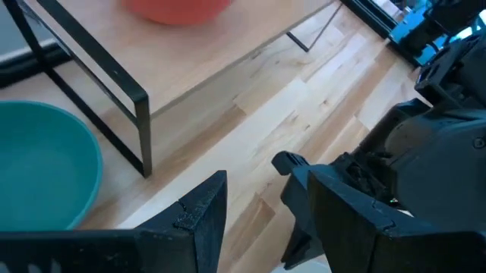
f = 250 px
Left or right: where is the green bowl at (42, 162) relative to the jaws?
Left.
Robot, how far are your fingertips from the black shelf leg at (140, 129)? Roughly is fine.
13 centimetres.
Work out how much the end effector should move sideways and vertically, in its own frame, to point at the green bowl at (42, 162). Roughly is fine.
24 centimetres left, then 7 centimetres down.
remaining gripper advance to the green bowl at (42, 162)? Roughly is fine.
16 centimetres.
